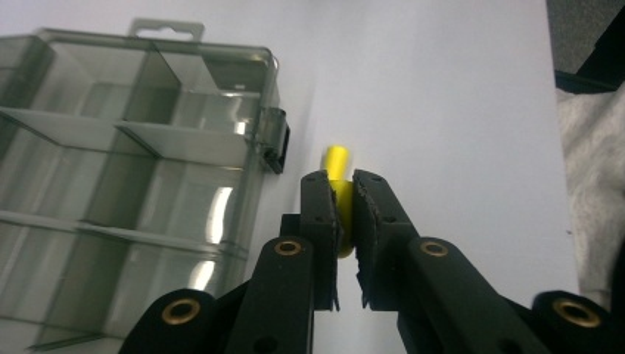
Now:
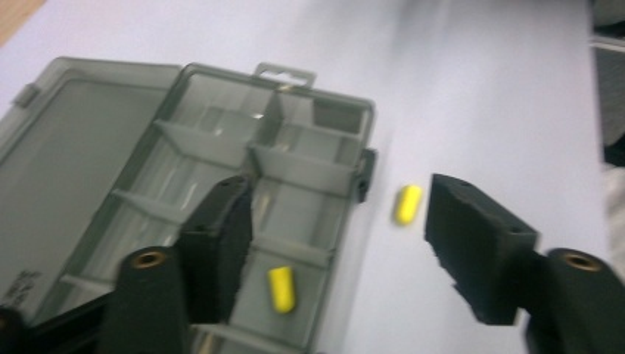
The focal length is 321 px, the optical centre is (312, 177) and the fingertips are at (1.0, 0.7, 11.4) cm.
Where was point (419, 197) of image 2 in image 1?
[346, 158]
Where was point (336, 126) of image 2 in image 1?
[240, 85]
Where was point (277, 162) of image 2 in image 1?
[169, 140]
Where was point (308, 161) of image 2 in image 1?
[200, 133]
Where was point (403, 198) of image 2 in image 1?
[328, 161]
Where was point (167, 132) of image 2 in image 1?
[23, 120]
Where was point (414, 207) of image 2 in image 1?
[341, 169]
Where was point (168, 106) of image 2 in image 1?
[17, 89]
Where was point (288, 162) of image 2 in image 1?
[180, 138]
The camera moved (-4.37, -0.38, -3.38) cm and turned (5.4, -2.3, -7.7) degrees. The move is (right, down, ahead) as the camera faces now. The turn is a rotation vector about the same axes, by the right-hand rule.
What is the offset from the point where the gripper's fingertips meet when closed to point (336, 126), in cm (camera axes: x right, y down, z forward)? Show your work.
In image 1: (240, 85)
Lens distortion: small
Corrected for the turn = (240, 85) rotated by (-5.4, 2.3, 7.7) degrees = (265, 110)
Disparity in x = 265 - 336 = -71 px
Pixels from centre = 265 - 312 = -47 px
Depth = (focal length * move right - pixels from centre * move ahead) / disparity = (321 * (-4.37) - (-47) * (-3.38)) / (-71) = (-1402.77 - 158.86) / (-71) = -1561.63 / (-71) = 22.0 cm
Right of the camera = (x - centre x) * depth / focal length = (336 - 312) * 22.0 / 321 = 1.6 cm
Down from the camera = (y - centre y) * depth / focal length = (126 - 177) * 22.0 / 321 = -3.5 cm
Offset = (right, down, depth) - fingertips = (1.6, -3.5, 22.0) - (1.0, 0.7, 11.4) = (0.6, -4.2, 10.6) cm
Would closing now pinch that exact spot? no
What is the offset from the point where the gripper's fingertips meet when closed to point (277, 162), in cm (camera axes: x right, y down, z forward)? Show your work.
In image 1: (169, 140)
Lens distortion: small
Corrected for the turn = (169, 140) rotated by (-5.4, 2.3, 7.7) degrees = (189, 153)
Disparity in x = 189 - 277 = -88 px
Pixels from centre = 189 - 312 = -123 px
Depth = (focal length * move right - pixels from centre * move ahead) / disparity = (321 * (-4.37) - (-123) * (-3.38)) / (-88) = (-1402.77 - 415.74) / (-88) = -1818.51 / (-88) = 20.7 cm
Right of the camera = (x - centre x) * depth / focal length = (277 - 312) * 20.7 / 321 = -2.3 cm
Down from the camera = (y - centre y) * depth / focal length = (162 - 177) * 20.7 / 321 = -1.0 cm
Offset = (right, down, depth) - fingertips = (-2.3, -1.0, 20.7) - (1.0, 0.7, 11.4) = (-3.3, -1.7, 9.3) cm
Would closing now pinch that exact spot? no
